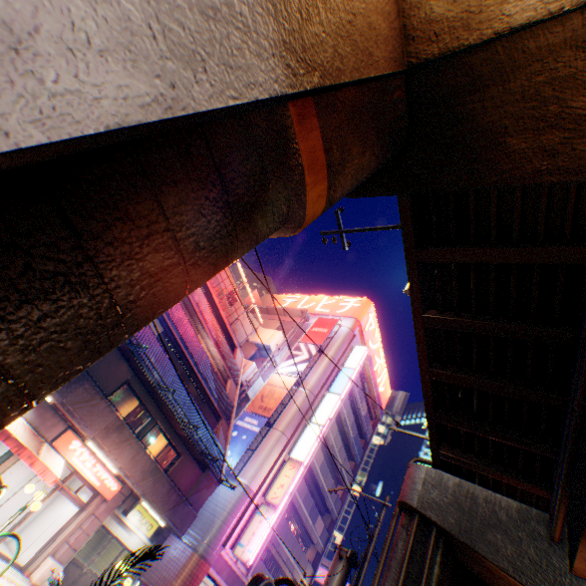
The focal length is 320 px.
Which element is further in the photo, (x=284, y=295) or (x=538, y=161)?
(x=284, y=295)

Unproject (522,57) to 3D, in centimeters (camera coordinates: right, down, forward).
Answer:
(221, -226, 314)

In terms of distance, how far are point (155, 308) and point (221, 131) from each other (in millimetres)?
1001

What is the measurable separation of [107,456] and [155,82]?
16.0 m

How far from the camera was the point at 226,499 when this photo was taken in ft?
68.5

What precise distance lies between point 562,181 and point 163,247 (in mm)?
4018

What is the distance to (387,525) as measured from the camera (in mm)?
62915

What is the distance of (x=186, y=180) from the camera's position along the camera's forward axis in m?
1.56

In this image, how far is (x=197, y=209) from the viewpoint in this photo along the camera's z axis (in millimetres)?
1624

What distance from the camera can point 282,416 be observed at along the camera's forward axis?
25.8 metres

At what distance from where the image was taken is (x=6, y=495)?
1367 centimetres

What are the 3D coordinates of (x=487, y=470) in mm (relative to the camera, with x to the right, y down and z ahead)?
(5723, 5238, 9229)

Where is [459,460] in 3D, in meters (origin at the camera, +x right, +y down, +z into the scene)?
(5.15, 5.20, 9.71)

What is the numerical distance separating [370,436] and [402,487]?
30788 mm

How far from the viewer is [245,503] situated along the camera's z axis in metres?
21.0

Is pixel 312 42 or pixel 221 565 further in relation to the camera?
pixel 221 565

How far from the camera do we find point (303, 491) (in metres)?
26.6

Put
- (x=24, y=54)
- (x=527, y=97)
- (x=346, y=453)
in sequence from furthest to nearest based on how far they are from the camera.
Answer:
(x=346, y=453)
(x=527, y=97)
(x=24, y=54)

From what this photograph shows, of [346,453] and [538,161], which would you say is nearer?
[538,161]

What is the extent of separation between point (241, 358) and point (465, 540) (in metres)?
21.2

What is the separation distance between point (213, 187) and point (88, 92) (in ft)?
2.77

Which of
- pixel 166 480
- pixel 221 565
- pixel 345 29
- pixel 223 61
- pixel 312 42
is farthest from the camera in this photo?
pixel 221 565

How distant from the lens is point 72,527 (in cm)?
1309
